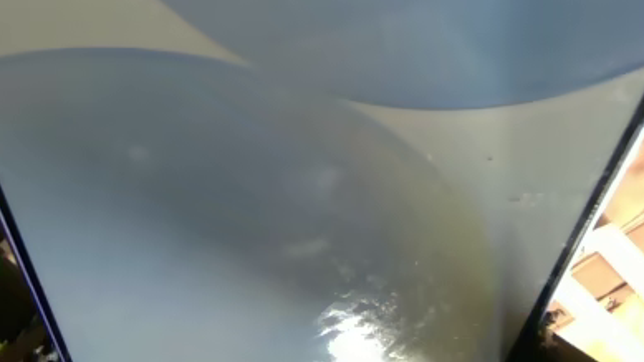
Euclidean distance the surface at (50, 339) to the surface at (219, 346): 1 in
Euclidean distance the surface at (480, 98) to the surface at (47, 141): 2 in
Euclidean distance the surface at (393, 98) to the surface at (466, 357): 2 in
